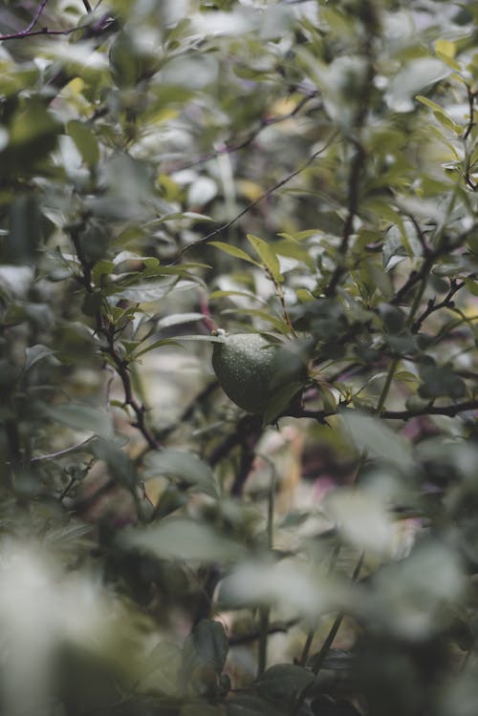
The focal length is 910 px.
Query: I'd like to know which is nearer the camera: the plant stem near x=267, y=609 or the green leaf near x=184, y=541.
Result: Pretty sure it's the green leaf.
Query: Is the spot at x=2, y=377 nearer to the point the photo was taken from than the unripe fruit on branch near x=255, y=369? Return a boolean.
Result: True
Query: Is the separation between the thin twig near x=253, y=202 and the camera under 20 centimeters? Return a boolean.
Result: False
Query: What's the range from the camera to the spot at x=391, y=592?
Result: The camera is 27.5 centimeters from the spot at x=391, y=592.
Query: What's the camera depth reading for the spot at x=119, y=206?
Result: Its depth is about 33.6 centimeters.
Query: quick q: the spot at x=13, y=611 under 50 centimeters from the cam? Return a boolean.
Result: True
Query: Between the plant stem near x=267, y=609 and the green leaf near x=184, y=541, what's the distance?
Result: Looks like 21.3 centimeters.
